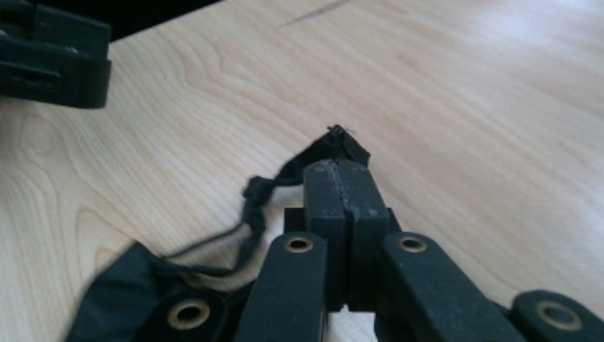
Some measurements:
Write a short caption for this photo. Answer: Black gripper with knotted dark fabric
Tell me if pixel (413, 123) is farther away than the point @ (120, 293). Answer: yes
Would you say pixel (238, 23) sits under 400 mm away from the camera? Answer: yes
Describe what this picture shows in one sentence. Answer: A black gripper with closed fingers is over a light wood-grain surface, next to a knotted piece of dark fabric, with another black object at the upper left.
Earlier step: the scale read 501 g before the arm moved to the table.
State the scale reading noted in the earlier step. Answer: 501 g
